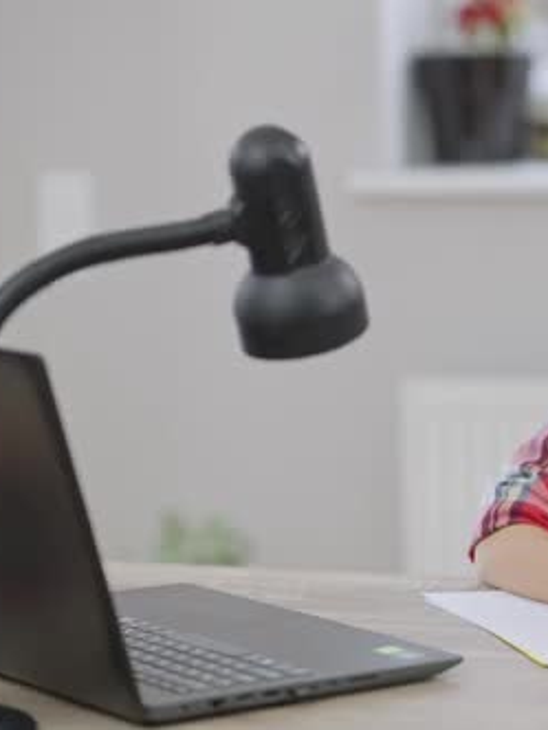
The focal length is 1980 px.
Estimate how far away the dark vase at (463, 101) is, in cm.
332.0
